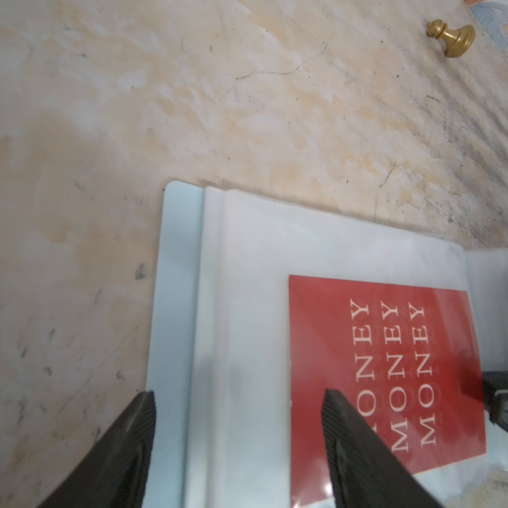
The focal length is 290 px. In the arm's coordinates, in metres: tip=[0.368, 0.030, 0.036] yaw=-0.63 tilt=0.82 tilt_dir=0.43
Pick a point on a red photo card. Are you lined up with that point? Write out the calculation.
Red photo card: at (382, 341)
Going straight down, the gripper lands at: (218, 394)
Gap right in the image ~ 0.086 m
Gap up in the image ~ 0.017 m
Image right, in the arm's axes = (cos(yaw), sin(yaw)) = (cos(-0.63), sin(-0.63)) = (0.808, -0.589)
Image up, in the arm's axes = (-sin(yaw), cos(yaw)) = (0.589, 0.808)
Move = gap right * image right + gap up * image up = 0.086 * (0.808, -0.589) + 0.017 * (0.589, 0.808) = (0.080, -0.037) m
New position = tip + move = (0.368, 0.030) + (0.080, -0.037) = (0.448, -0.007) m
Length of the move = sqrt(0.080**2 + (-0.037)**2) = 0.088 m
Lined up (within 0.02 m)? 0.088 >= 0.02, so no
